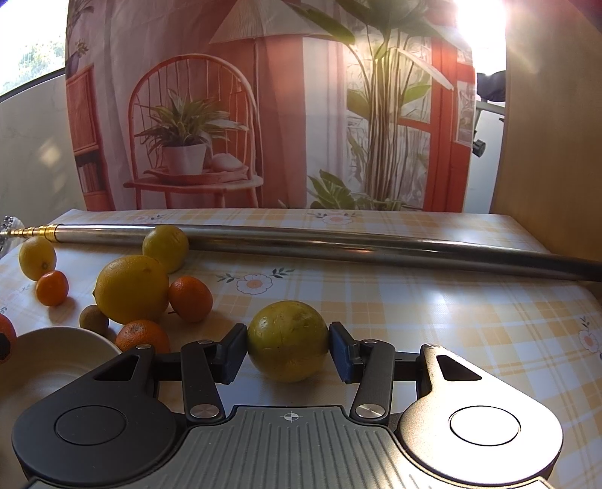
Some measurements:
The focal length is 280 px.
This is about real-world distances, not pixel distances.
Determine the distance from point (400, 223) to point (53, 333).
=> 393 mm
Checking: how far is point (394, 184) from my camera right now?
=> 597 mm
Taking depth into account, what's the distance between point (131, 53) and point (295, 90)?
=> 504 mm
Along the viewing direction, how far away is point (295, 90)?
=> 545 mm
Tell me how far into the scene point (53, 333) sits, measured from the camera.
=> 151 mm
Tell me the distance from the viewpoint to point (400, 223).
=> 349 mm
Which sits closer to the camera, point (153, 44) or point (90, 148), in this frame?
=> point (153, 44)
